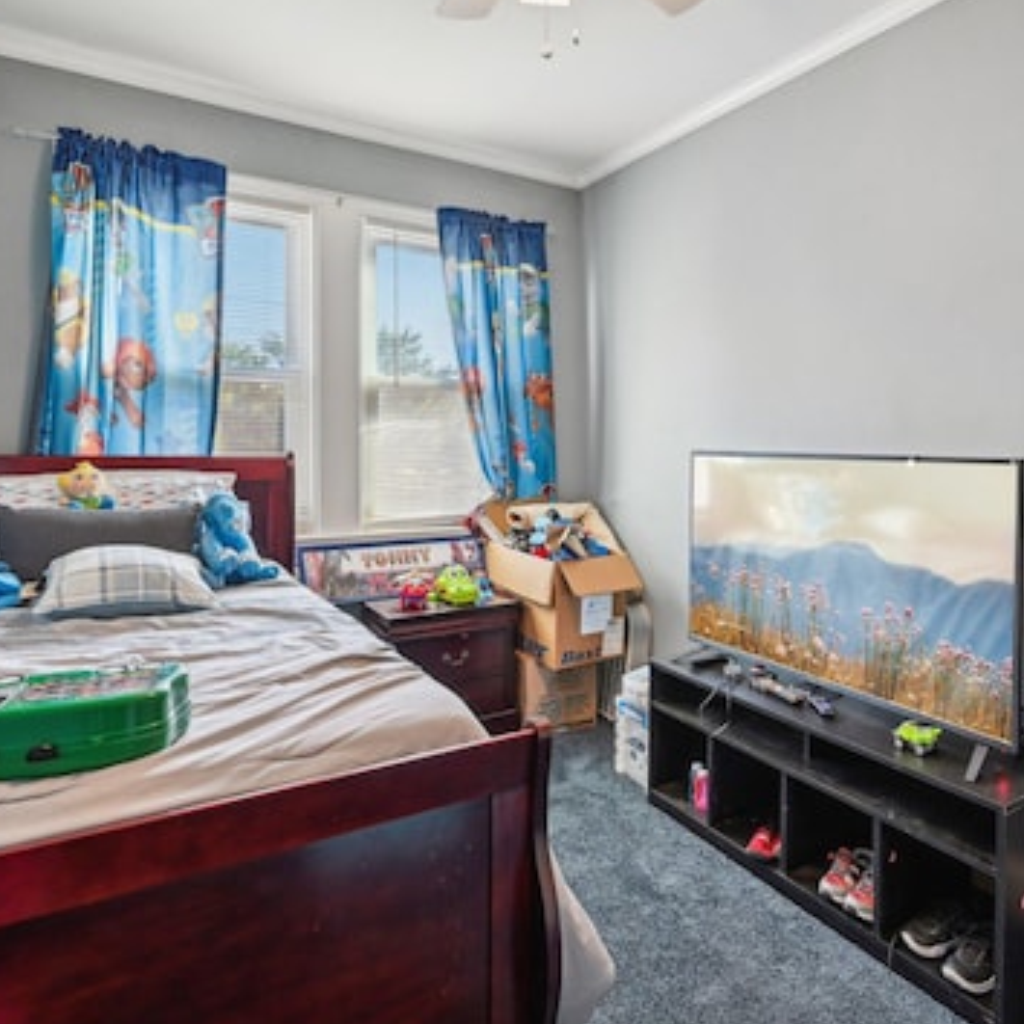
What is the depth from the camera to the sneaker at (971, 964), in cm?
174.5
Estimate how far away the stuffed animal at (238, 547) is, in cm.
243.6
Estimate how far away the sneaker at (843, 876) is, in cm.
207.8
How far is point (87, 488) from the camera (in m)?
2.41
